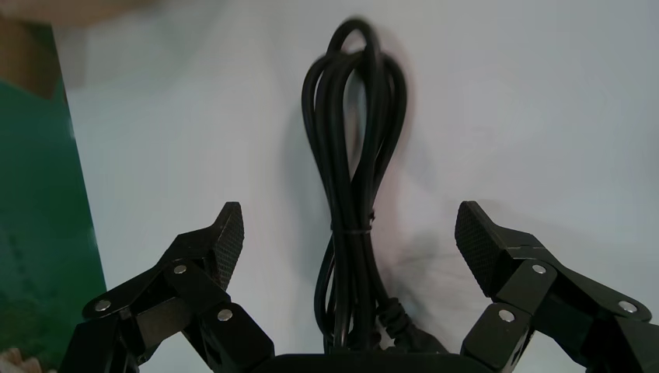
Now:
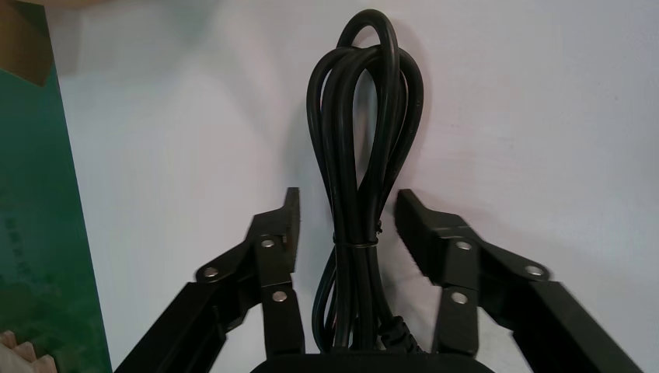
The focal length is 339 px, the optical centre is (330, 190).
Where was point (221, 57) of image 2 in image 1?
[221, 64]
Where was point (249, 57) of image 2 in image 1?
[247, 64]
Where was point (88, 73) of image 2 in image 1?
[95, 85]
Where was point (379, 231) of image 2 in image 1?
[372, 218]
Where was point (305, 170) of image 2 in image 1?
[303, 165]
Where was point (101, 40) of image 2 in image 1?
[107, 54]
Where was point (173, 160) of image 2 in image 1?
[179, 163]
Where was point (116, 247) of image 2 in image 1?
[126, 250]
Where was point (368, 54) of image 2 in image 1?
[354, 59]
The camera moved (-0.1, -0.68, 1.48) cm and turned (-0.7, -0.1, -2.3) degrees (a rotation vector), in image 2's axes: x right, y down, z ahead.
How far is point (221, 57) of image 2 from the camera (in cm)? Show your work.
In image 1: (221, 64)
Lens distortion: small
Corrected for the turn = (221, 64) rotated by (0.7, 0.1, 2.3) degrees = (226, 55)
Shift in x = 226 - 221 = 5 px, too small to triangulate
Depth: about 20.9 cm
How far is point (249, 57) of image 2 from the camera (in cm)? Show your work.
In image 1: (247, 64)
Lens distortion: small
Corrected for the turn = (247, 64) rotated by (0.7, 0.1, 2.3) degrees = (252, 56)
Shift in x = 252 - 249 = 3 px, too small to triangulate
Depth: about 20.0 cm
